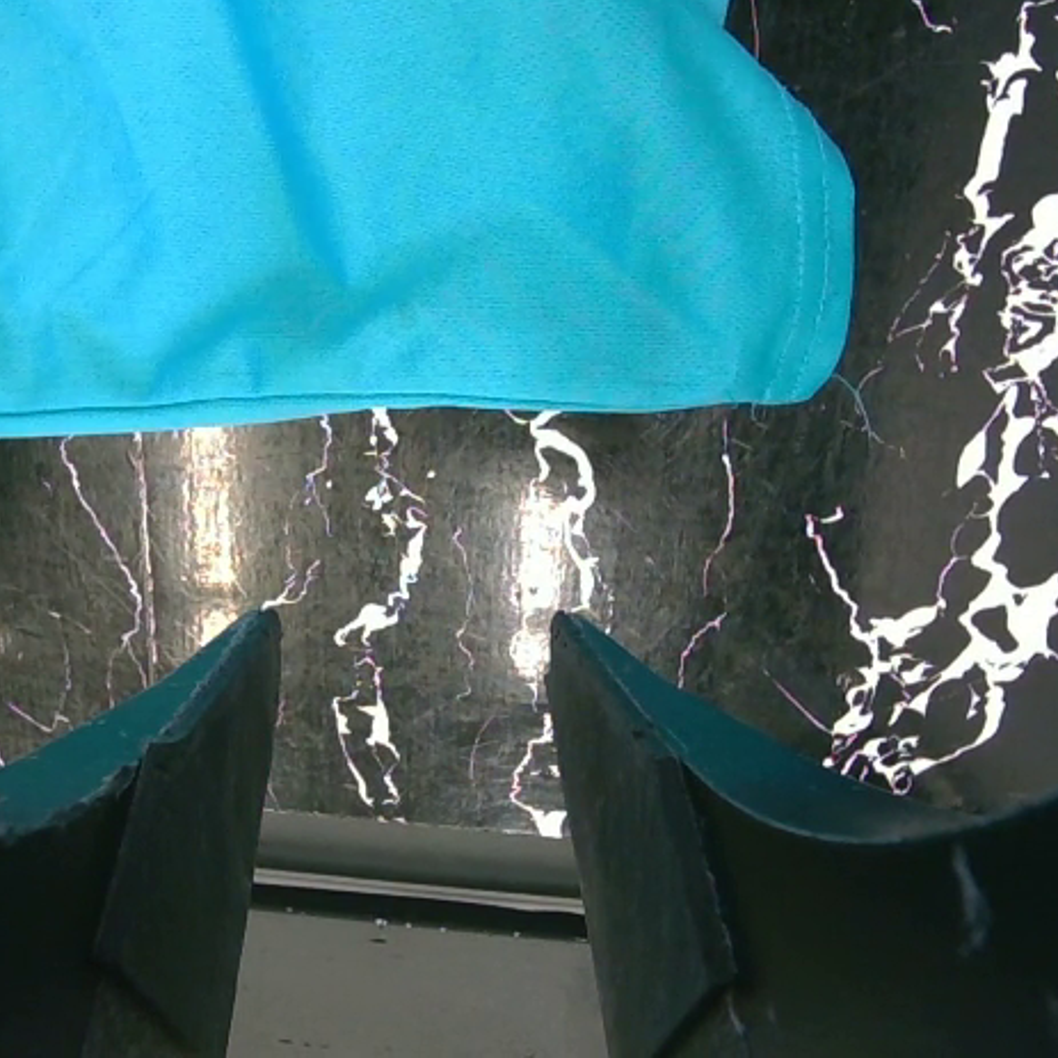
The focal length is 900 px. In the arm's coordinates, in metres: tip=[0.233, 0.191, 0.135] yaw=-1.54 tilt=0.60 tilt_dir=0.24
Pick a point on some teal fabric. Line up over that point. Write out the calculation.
Teal fabric: pixel (3, 199)
Where the gripper would land: (472, 465)
Error right in the picture ≈ -0.135 m
Error up in the picture ≈ 0.076 m
Picture right, in the arm's axes = (cos(yaw), sin(yaw)) = (cos(-1.54), sin(-1.54)) = (0.031, -1.000)
Picture up, in the arm's axes = (-sin(yaw), cos(yaw)) = (1.000, 0.031)
Move = error right · picture right + error up · picture up = -0.135 · (0.031, -1.000) + 0.076 · (1.000, 0.031) = (0.072, 0.137) m
New position = tip + move = (0.233, 0.191) + (0.072, 0.137) = (0.305, 0.328) m
Length of the move = √(0.072² + 0.137²) = 0.155 m
Already lined up (within 0.02 m)? 0.155 ≥ 0.02, so no
